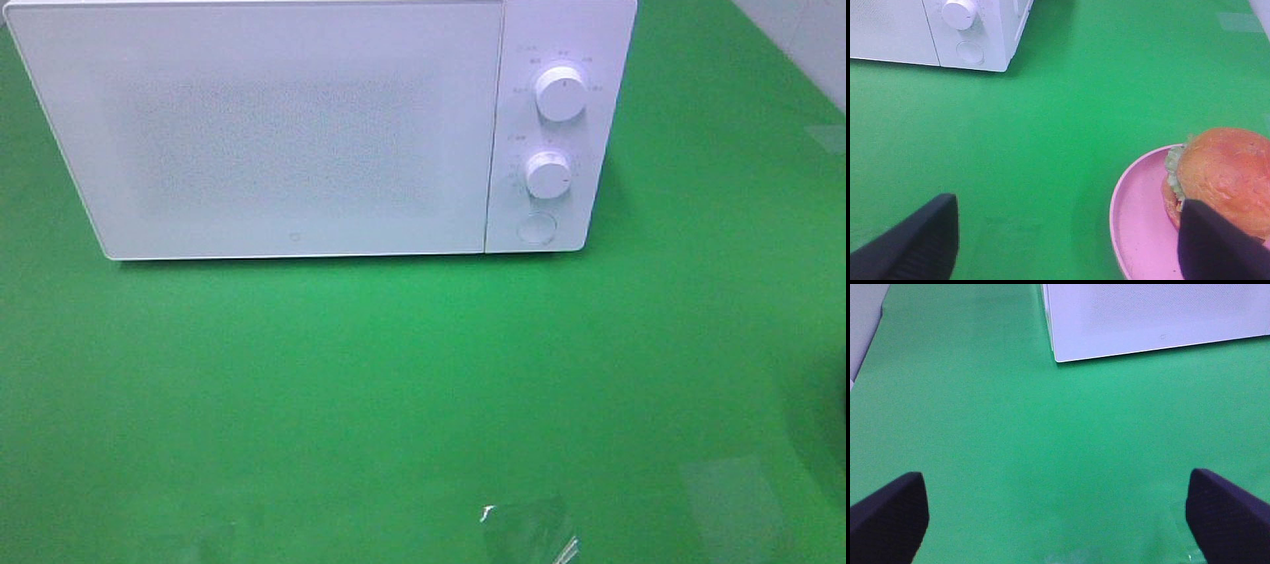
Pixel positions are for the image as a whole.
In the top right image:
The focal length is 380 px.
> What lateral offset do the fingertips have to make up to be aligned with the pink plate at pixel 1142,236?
Right 7.1 cm.
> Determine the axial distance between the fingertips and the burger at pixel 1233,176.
16.6 cm.
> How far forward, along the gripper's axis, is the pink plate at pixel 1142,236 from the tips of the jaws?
20.4 cm.
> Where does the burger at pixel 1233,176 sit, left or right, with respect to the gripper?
Right.
